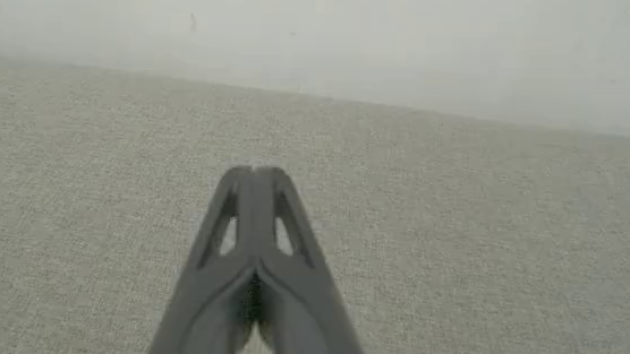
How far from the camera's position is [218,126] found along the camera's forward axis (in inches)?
15.69

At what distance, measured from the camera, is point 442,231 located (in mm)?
343

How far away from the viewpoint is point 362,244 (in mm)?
321

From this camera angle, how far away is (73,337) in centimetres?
24.5

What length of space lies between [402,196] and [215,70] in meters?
0.319

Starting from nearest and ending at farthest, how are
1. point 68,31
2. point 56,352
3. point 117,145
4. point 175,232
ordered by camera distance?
point 56,352 < point 175,232 < point 117,145 < point 68,31

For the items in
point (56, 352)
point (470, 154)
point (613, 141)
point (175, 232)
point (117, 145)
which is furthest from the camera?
point (613, 141)

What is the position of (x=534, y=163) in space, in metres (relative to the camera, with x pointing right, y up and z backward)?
(0.158, 0.011, -0.426)

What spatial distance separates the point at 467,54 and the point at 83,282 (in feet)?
1.469

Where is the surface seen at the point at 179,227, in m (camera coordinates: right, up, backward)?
(-0.074, -0.028, -0.306)

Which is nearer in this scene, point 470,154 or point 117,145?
point 117,145

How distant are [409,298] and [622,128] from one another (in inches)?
17.63

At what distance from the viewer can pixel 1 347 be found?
0.773 ft

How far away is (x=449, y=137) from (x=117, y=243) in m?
0.262

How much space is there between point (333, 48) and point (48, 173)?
34.2 cm

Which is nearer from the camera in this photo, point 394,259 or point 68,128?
point 394,259

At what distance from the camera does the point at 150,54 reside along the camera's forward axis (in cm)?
59.9

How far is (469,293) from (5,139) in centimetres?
29.6

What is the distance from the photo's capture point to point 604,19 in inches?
21.66

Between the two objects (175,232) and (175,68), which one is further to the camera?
(175,68)

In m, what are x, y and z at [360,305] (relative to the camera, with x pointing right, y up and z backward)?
(0.021, -0.063, -0.288)

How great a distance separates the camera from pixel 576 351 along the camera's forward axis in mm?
293

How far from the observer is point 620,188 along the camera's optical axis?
42.0cm
